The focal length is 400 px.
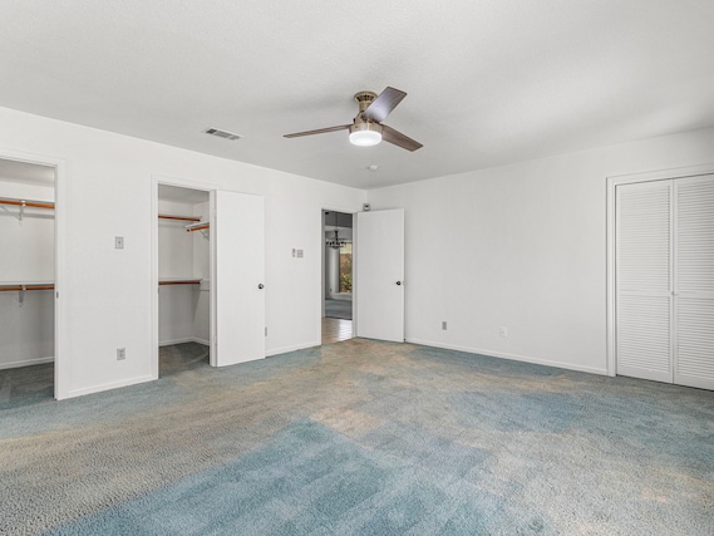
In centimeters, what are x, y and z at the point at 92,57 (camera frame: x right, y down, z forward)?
(-162, -129, 242)

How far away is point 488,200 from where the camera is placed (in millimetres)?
5293

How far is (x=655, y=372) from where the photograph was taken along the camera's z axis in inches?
163

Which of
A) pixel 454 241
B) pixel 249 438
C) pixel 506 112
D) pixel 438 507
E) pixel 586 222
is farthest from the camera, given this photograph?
pixel 454 241

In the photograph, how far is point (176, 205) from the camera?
619 cm

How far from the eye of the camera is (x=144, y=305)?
405cm

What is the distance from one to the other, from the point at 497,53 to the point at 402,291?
406 cm

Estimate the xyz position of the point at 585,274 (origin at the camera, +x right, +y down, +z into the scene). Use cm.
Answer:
(255, 7, 453)

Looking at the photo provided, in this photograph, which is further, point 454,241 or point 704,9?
point 454,241

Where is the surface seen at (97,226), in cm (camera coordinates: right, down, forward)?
(-244, -39, 372)

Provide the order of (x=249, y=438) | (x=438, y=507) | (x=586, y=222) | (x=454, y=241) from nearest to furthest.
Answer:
(x=438, y=507), (x=249, y=438), (x=586, y=222), (x=454, y=241)

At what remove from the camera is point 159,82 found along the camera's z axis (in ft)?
9.09

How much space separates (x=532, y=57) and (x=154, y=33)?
2.19 meters

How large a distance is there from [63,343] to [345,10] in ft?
11.7

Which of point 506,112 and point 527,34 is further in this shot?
point 506,112

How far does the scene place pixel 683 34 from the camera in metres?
2.26

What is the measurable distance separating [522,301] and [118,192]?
4.66 m

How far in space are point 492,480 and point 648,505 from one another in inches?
28.9

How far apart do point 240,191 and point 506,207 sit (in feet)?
11.0

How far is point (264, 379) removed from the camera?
4.14 m

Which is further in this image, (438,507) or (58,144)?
(58,144)

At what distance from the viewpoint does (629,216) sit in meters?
4.28

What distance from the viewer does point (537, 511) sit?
197 centimetres
